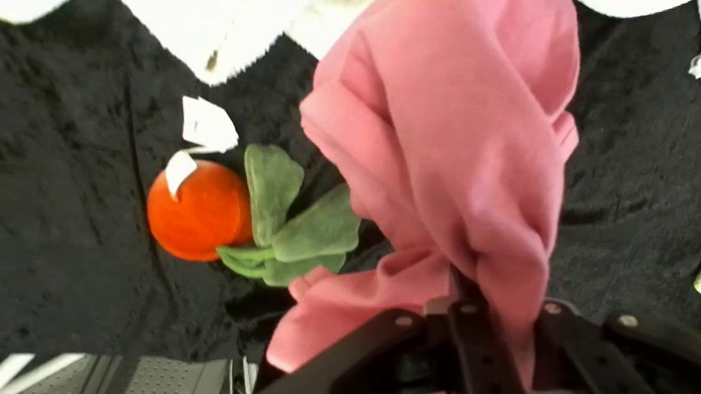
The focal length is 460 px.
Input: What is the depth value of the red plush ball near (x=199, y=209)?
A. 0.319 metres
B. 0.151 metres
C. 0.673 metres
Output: A
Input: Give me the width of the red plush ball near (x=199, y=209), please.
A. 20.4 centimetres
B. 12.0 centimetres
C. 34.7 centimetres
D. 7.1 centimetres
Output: D
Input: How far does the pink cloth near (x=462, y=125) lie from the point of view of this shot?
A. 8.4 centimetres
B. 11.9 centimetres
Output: B
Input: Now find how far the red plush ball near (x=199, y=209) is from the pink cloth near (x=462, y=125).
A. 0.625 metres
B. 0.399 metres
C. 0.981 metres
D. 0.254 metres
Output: D
